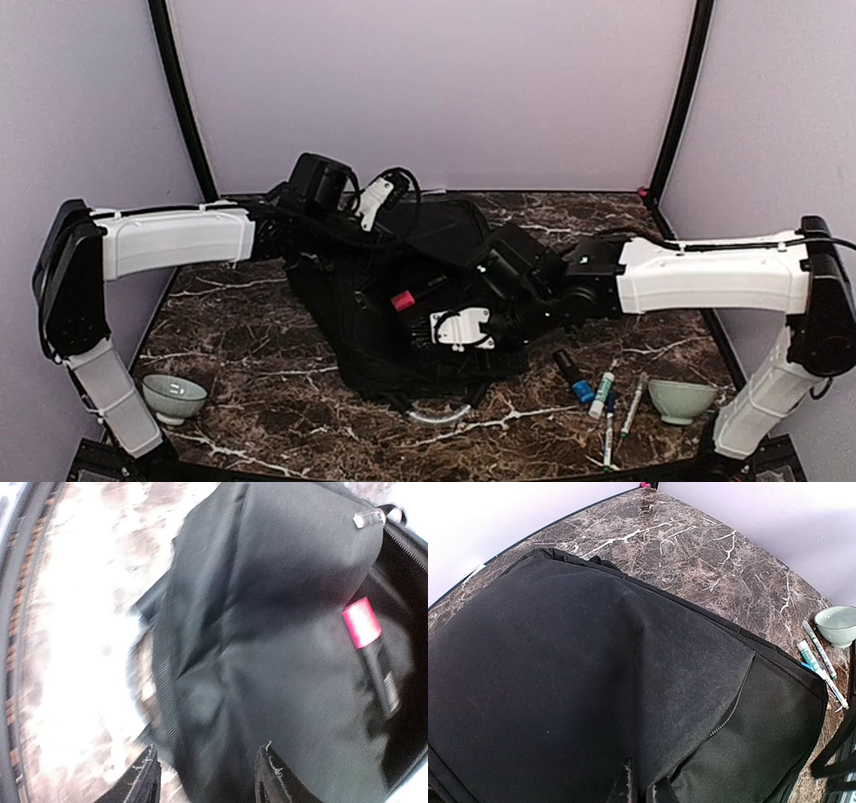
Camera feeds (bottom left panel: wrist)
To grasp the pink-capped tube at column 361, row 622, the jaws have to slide right.
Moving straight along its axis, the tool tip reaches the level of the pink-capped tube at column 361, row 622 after 7.8 centimeters.
